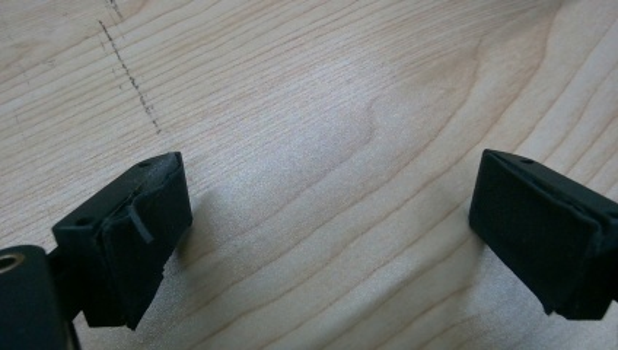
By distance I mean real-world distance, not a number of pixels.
distance pixel 384,24 to pixel 598,117 ... 88 mm.
real distance pixel 503,251 to pixel 280,94 ... 86 mm.
Distance (pixel 110,200, pixel 77,155) ... 56 mm.
pixel 490,50 vs pixel 77,155 nearer ... Pixel 77,155.
estimated depth of pixel 598,117 ... 116 mm.
sensor-to-pixel 384,24 distance ... 131 mm.
